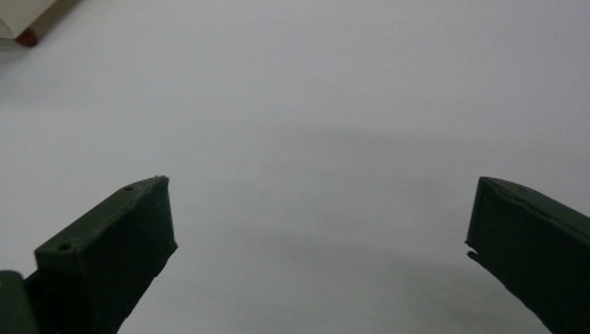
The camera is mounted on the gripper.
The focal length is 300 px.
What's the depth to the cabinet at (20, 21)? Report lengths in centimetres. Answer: 25.5 cm
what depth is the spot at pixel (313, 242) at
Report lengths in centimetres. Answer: 13.0 cm
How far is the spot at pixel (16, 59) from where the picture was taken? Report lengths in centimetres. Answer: 26.9 cm
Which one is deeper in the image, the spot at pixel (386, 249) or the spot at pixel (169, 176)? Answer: the spot at pixel (169, 176)
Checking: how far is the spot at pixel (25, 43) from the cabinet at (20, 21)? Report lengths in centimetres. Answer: 2.4 cm
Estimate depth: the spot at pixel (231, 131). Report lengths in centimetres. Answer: 17.5 cm
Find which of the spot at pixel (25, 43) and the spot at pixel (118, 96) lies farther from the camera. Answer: the spot at pixel (25, 43)
